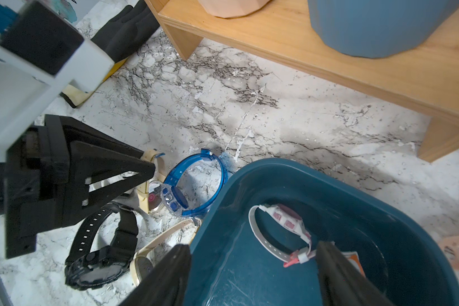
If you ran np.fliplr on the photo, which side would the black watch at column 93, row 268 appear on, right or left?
right
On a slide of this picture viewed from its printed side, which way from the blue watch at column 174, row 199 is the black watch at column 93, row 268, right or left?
left
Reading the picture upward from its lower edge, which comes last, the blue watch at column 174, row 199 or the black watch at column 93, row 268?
the blue watch
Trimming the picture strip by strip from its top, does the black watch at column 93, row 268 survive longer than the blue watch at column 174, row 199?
yes
